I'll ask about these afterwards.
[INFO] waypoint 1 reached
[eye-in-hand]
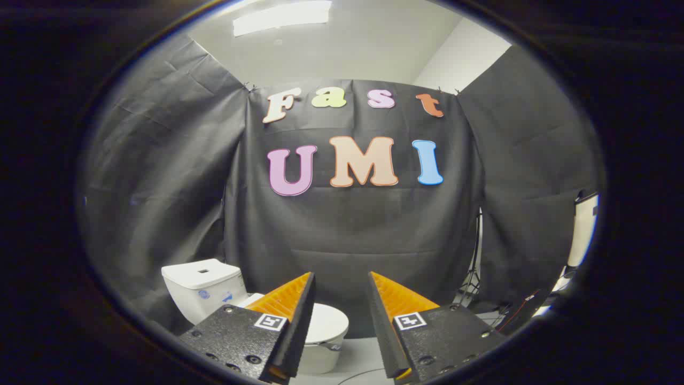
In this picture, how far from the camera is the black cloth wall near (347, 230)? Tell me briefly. Somewhere near 76.2 cm.
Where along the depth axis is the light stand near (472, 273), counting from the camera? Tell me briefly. That's 87.9 cm.
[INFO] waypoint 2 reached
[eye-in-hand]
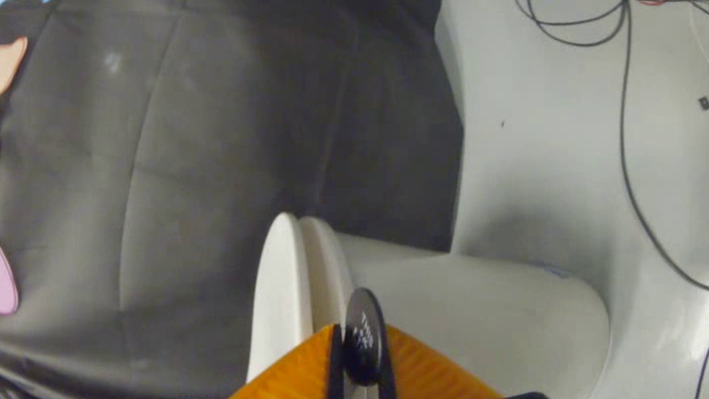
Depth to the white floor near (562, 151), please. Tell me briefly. About 39.7 cm from the camera.
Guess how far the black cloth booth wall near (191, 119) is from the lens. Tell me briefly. The camera is 48.4 cm from the black cloth booth wall near (191, 119).
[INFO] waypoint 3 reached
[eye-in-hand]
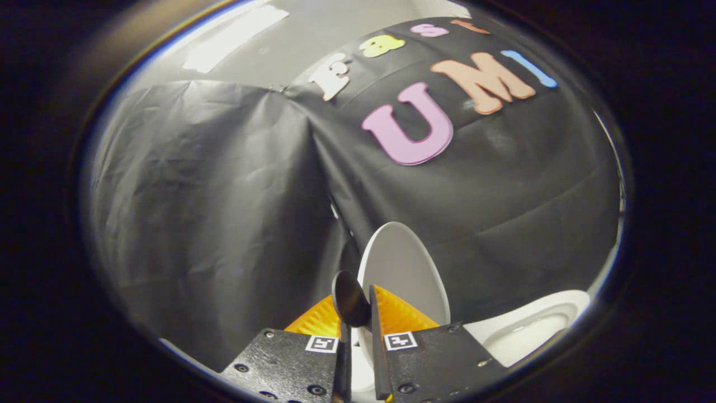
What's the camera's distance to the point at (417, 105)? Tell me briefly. Looks like 47.2 cm.
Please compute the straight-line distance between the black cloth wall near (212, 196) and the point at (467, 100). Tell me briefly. Around 81.8 cm, point to point.
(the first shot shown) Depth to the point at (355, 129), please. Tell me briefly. Close to 83.1 cm.
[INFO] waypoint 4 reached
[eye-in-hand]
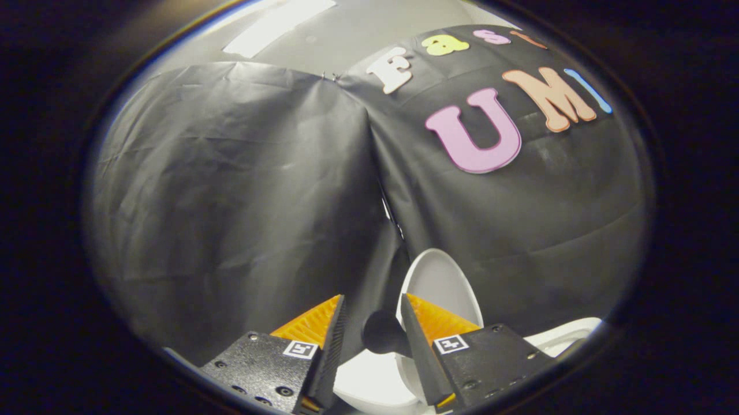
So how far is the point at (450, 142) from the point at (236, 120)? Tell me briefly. My estimate is 68.1 cm.
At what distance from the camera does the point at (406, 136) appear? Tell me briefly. The depth is 59.6 cm.
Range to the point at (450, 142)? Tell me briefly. About 49.2 cm from the camera.
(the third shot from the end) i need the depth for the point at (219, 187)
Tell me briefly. About 50.4 cm from the camera.
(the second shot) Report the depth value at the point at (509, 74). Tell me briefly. Around 51.1 cm.
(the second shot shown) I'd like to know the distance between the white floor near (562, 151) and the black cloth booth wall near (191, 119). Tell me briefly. They're about 59.2 cm apart.
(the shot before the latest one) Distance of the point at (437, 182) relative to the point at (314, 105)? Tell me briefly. I'd say 70.2 cm.
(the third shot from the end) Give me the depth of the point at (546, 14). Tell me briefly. 41.0 cm.
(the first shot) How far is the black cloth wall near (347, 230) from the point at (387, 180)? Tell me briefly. Estimated: 32.0 cm.
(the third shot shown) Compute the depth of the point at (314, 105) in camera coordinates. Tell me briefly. Around 72.3 cm.
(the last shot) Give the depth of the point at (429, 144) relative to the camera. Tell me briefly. Close to 53.5 cm.
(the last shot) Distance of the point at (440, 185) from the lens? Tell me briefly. 51.1 cm or so.
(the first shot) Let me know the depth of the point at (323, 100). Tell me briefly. It's 86.2 cm away.
